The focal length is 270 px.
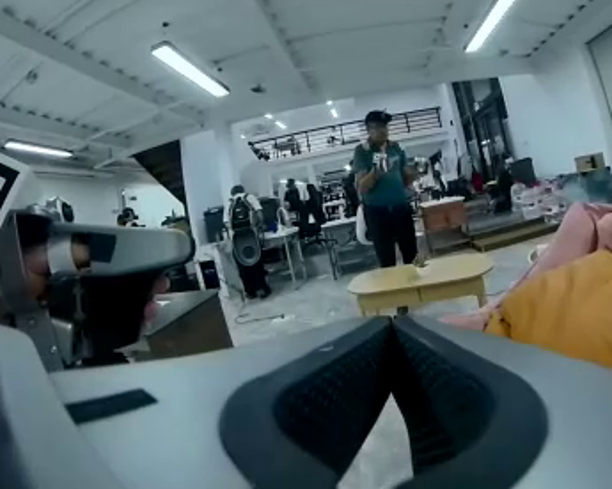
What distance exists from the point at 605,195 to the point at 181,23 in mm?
5204

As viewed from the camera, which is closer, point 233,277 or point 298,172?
point 233,277

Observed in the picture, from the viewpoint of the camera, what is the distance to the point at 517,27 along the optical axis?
199.2 centimetres

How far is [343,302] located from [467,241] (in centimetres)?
204.9

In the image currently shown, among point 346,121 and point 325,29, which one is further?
point 346,121

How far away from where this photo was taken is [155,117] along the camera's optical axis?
4.011 metres

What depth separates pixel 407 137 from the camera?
16.376 ft

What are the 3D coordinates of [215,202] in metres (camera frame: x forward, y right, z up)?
(4.618, -1.522, 0.653)

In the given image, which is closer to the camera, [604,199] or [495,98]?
[604,199]

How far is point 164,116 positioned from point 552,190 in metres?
6.082

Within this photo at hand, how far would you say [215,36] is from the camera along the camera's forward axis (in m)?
2.307

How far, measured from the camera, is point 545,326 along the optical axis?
17.26 inches

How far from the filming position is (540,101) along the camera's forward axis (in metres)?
2.911

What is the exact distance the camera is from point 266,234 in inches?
159.18

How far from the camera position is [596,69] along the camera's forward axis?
65.11 inches

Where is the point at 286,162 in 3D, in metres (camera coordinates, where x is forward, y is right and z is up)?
(5.082, -0.413, 1.539)

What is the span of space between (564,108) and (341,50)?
348.9cm
